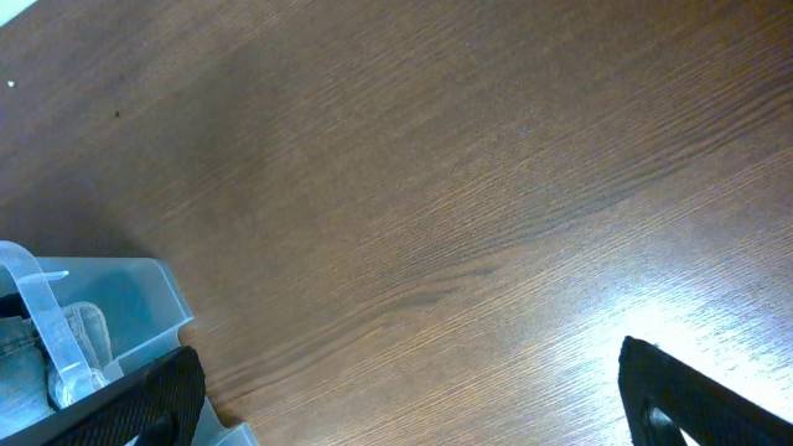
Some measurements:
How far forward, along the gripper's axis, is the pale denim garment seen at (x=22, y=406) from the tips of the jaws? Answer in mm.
102 millimetres.
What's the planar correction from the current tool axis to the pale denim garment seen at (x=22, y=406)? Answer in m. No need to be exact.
It's 0.23 metres to the left and 0.13 metres down in the gripper's frame.
